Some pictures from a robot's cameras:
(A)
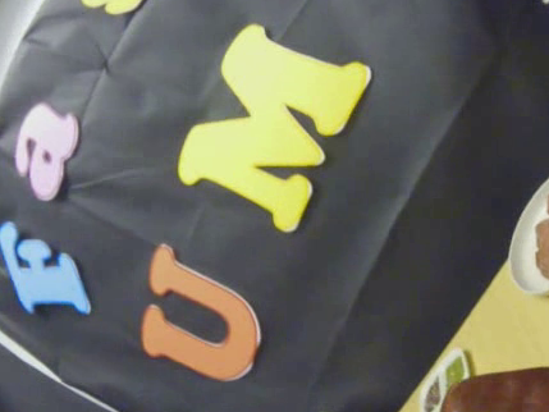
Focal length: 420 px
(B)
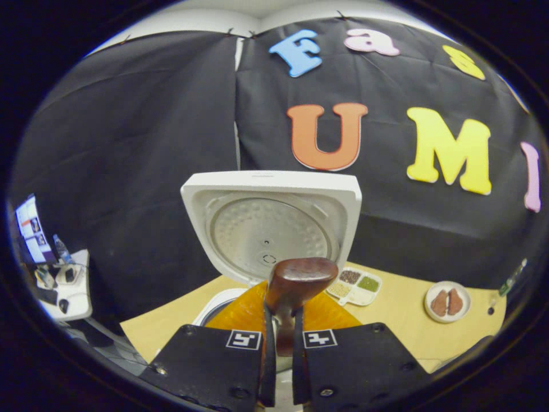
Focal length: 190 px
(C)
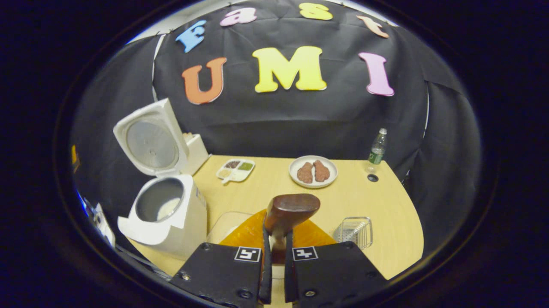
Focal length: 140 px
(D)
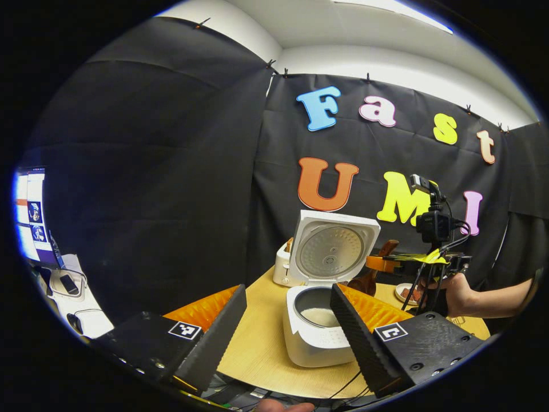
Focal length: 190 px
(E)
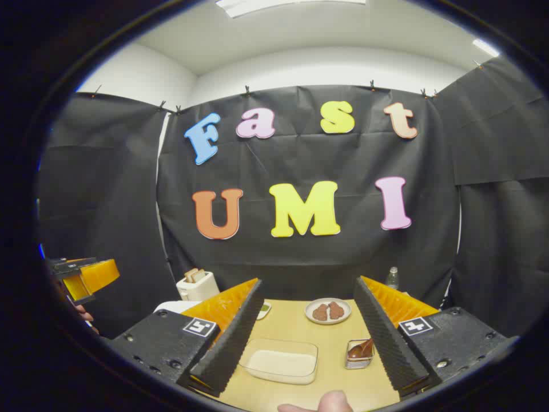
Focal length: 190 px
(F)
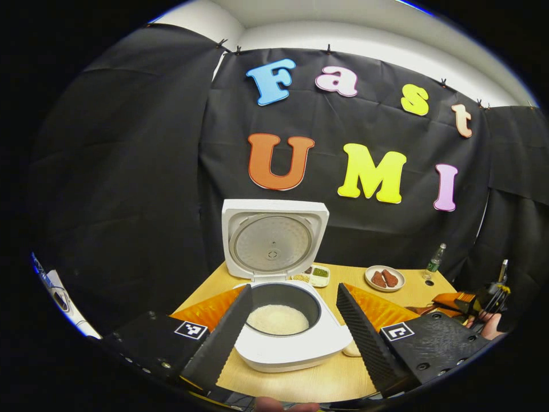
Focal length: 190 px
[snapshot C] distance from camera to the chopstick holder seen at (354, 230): 0.278 meters
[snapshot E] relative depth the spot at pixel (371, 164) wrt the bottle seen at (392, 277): 0.300 meters
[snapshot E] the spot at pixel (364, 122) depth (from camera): 0.922 meters
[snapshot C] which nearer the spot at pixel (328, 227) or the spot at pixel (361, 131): the spot at pixel (328, 227)
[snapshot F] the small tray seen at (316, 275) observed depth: 0.685 meters
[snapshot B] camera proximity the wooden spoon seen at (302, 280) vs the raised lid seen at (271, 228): the wooden spoon
